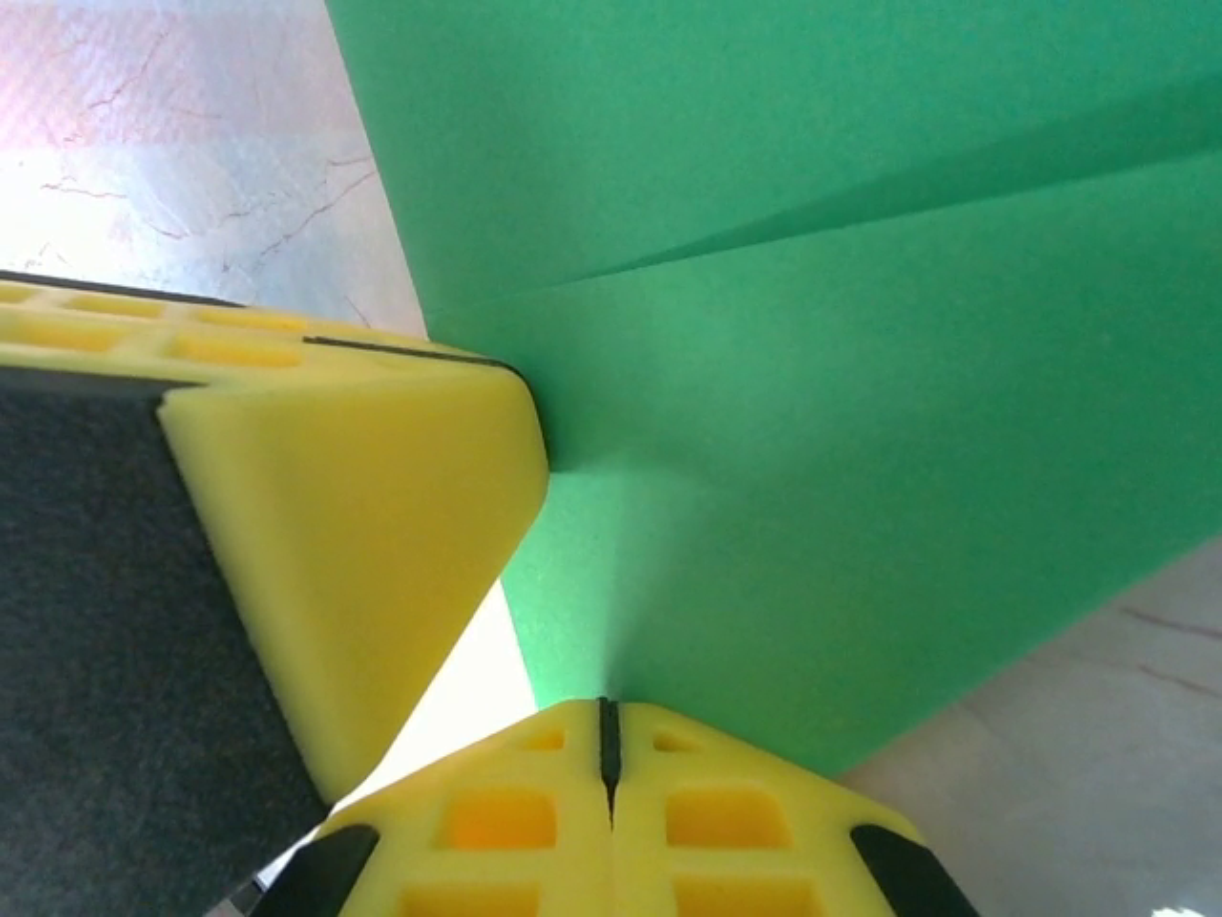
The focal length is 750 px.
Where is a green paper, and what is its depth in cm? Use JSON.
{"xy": [860, 457], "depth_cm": 5.9}
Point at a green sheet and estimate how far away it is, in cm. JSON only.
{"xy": [846, 285], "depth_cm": 5.5}
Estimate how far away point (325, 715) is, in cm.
5.7
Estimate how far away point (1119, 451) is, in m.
0.047
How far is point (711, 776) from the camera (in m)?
0.071
